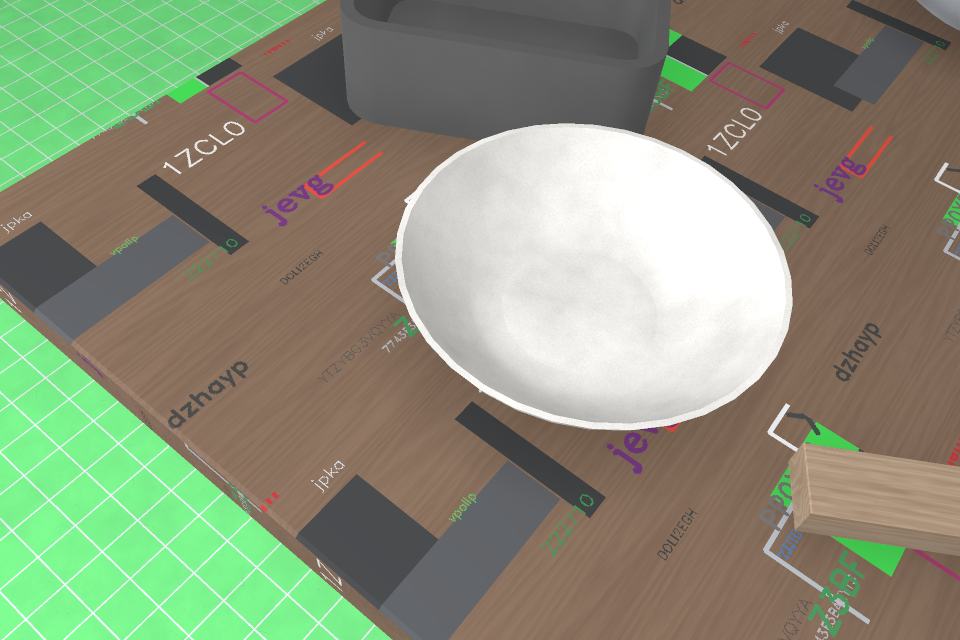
What's the distance from my viewpoint to the bowl located at x=593, y=276, in cm?
Answer: About 43.2 cm
What is the distance between the bowl located at x=593, y=276 and point x=797, y=316, measured point to point, in cm?
Answer: About 10.7 cm
What is the depth value of point x=252, y=545, in cm?
Answer: About 115.2 cm
distance from camera to point x=906, y=302, in cm?
Answer: About 44.1 cm
What's the range from the camera to point x=713, y=538, in cm?
Answer: About 35.5 cm
